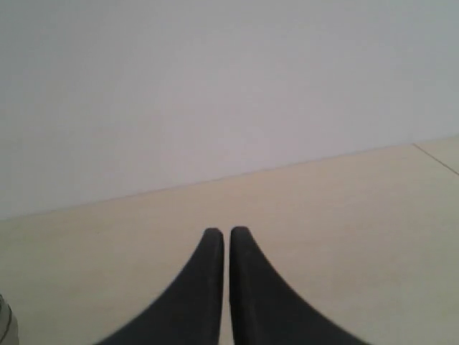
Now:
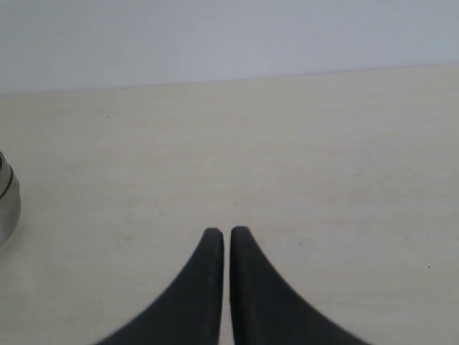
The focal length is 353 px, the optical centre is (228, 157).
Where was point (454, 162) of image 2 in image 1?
[420, 242]
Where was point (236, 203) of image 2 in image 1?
hidden
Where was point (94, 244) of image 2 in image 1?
out of view
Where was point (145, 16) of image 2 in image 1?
[127, 136]
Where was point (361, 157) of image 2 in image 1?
[338, 247]
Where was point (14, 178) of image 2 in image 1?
[13, 318]
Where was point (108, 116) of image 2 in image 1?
[98, 232]
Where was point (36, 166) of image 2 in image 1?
[31, 296]
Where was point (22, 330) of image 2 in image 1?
out of view
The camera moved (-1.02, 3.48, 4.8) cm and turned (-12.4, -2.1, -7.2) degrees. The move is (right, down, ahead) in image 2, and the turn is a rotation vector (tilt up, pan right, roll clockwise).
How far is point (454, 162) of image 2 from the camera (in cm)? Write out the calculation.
In image 1: (420, 242)
Lens distortion: small
With the camera's turn undone = (420, 242) rotated by (12.4, 2.1, 7.2) degrees = (423, 189)
Disparity in x = 423 − 454 = -31 px
Pixels from centre = 423 − 228 = 195 px
Depth = (focal length × move right − pixels from centre × move ahead) / disparity = (353 × (-1.02) − 195 × 4.8) / (-31) = (-360.06 − 936) / (-31) = -1296.06 / (-31) = 41.8 cm
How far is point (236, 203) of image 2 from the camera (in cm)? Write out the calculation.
In image 1: hidden, so can't triangulate
Estimated depth ≈ 39.2 cm
